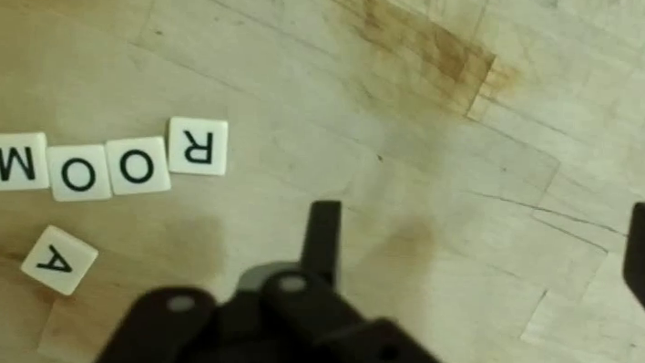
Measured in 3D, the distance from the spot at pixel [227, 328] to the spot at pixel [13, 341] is 161 mm.
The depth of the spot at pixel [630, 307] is 255 mm.
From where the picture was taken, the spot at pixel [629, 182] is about 239 mm away.
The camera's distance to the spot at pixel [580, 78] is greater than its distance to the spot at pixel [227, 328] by 110 mm.
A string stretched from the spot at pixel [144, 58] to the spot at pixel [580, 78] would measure 147 mm.
